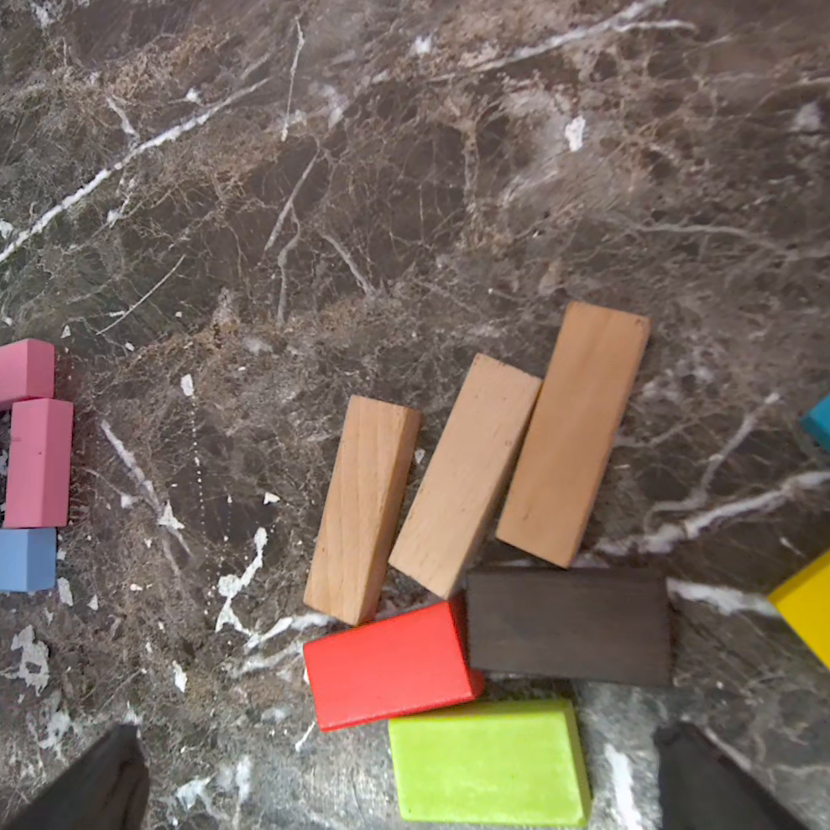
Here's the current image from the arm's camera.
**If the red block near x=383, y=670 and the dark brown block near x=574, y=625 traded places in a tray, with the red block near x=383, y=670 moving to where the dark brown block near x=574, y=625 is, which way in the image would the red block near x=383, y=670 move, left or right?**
right

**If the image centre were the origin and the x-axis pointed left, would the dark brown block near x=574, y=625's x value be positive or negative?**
negative

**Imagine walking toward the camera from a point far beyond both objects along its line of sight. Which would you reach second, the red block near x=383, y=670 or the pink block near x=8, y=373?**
the red block

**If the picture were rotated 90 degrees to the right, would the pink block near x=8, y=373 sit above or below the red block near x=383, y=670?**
above

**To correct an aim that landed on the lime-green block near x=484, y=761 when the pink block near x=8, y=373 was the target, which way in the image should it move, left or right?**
left

